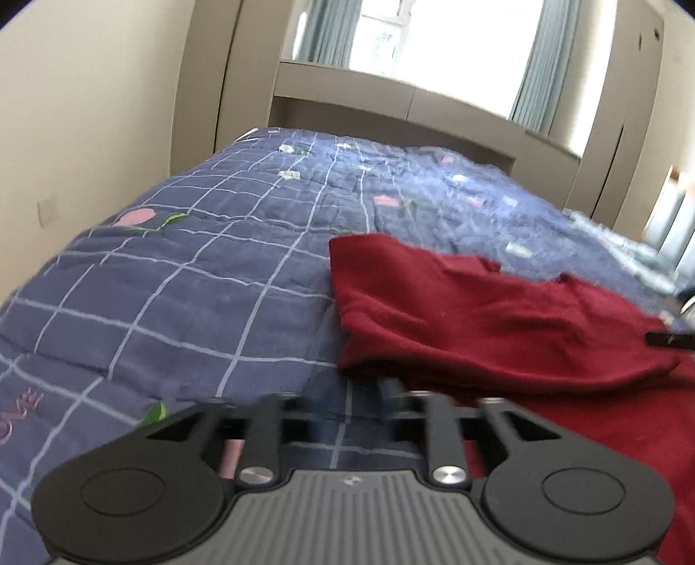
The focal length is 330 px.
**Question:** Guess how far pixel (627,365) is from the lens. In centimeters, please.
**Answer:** approx. 22.3 cm

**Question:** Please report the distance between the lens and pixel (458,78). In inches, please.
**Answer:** approx. 74.5 in

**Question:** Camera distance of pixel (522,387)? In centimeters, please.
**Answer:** approx. 17.3 cm

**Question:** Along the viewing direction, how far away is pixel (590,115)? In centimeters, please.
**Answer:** approx. 148.8 cm

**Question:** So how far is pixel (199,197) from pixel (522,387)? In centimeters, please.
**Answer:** approx. 37.8 cm

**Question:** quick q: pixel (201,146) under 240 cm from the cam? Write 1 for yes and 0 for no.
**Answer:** 1

